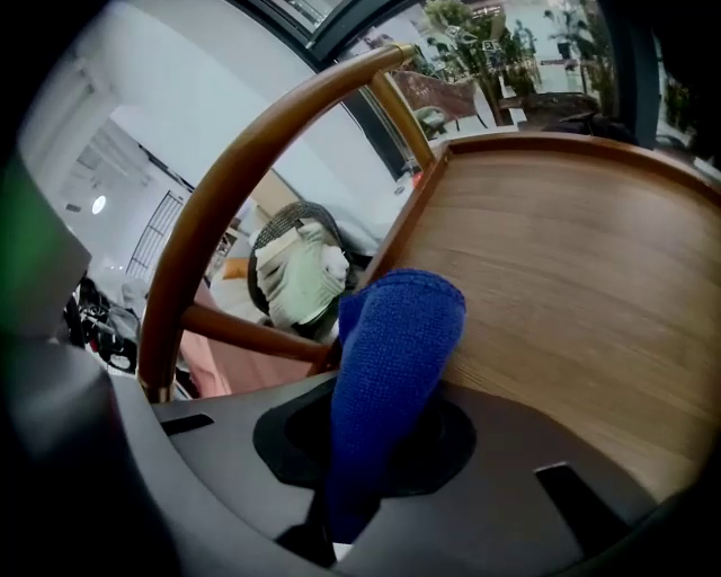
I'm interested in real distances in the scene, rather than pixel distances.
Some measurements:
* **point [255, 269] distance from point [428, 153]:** 85.4 centimeters
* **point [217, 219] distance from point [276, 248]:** 70.7 centimeters
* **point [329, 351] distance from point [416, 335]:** 9.4 centimeters
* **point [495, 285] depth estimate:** 8.7 centimeters
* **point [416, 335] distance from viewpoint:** 5.4 centimeters
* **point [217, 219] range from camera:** 7.0 centimeters
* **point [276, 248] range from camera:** 68.7 centimeters
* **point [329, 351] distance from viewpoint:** 12.7 centimeters
